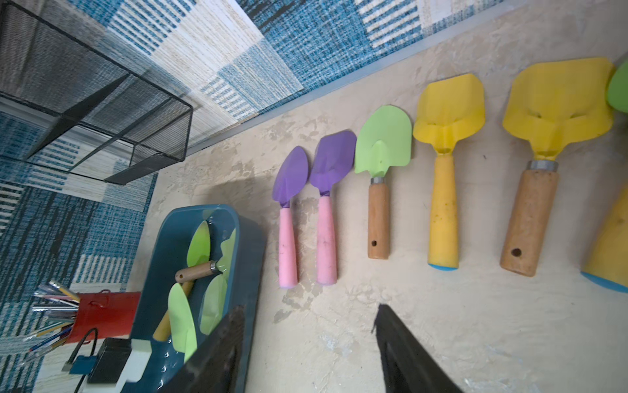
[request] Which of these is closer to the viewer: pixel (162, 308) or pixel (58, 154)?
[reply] Pixel (162, 308).
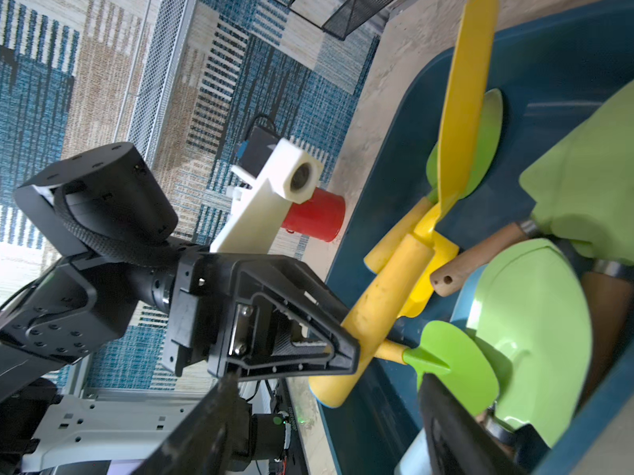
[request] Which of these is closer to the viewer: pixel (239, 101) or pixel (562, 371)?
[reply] Pixel (562, 371).
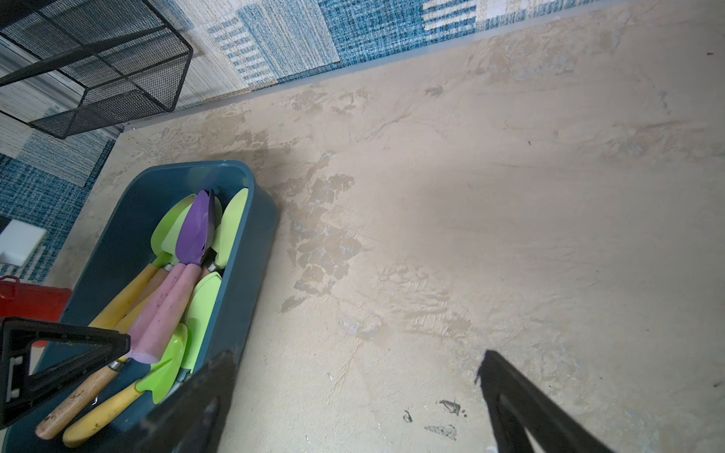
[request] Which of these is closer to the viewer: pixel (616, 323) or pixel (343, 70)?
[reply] Pixel (616, 323).
